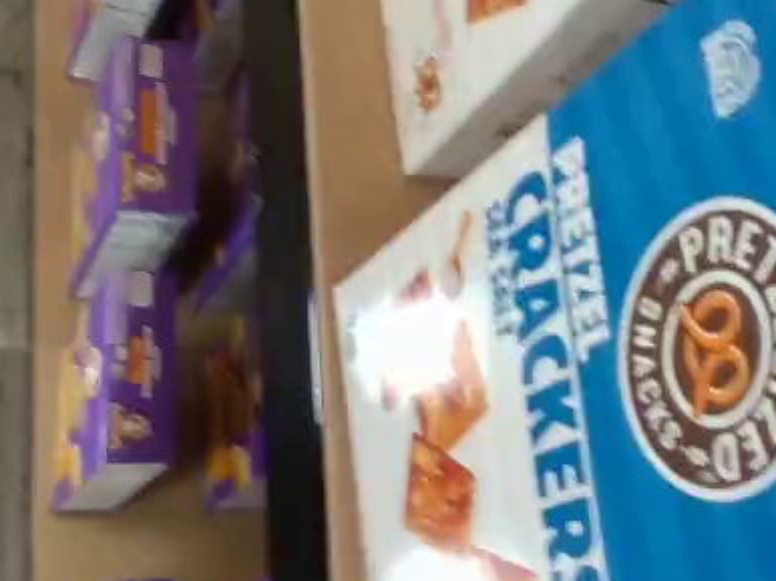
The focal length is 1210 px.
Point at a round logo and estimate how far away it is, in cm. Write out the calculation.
Location: (724, 310)
Edge pixels: (722, 198), (722, 499)
Span in the image = 499 - 198 = 301 px
True span: about 5.6 cm
Distance = focal length * true span / span in the image = 1210 * 5.6 / 301 = 22.5 cm
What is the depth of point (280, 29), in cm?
44.7
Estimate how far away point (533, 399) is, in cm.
28.0
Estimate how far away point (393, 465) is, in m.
0.35
